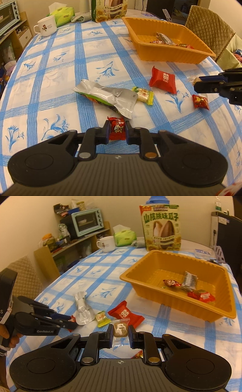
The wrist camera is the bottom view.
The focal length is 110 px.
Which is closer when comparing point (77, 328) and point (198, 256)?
point (77, 328)

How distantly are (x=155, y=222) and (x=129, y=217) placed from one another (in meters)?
0.890

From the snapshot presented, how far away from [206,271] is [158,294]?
20.8cm

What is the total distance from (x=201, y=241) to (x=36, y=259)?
1.769m

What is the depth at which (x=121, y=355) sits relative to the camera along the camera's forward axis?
19.3 cm

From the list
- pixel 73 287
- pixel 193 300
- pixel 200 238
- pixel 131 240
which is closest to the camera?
pixel 193 300

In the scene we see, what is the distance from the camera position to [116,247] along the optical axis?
2.192ft

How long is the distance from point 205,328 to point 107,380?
0.802 ft

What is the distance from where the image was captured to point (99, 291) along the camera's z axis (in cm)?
35.1

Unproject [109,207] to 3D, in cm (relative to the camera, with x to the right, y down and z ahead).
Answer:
(-14.1, -115.5, 104.3)

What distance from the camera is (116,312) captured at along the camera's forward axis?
24.0 centimetres

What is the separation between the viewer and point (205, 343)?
0.554 feet

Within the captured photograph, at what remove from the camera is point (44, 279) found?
107.1 cm

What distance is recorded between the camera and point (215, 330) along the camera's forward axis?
179 millimetres

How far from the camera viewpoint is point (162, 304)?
0.265 metres

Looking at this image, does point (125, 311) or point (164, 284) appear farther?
point (164, 284)

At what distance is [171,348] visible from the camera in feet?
0.216

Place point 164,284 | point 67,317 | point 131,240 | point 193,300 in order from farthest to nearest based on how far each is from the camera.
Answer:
1. point 131,240
2. point 164,284
3. point 67,317
4. point 193,300

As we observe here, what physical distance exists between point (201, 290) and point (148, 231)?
0.383 meters

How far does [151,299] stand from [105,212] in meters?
1.436

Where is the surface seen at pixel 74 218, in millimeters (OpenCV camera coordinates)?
(-488, -858, 880)

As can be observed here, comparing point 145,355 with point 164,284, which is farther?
point 164,284

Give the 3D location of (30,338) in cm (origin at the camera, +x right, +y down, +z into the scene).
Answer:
(-27.9, 11.7, 25.0)
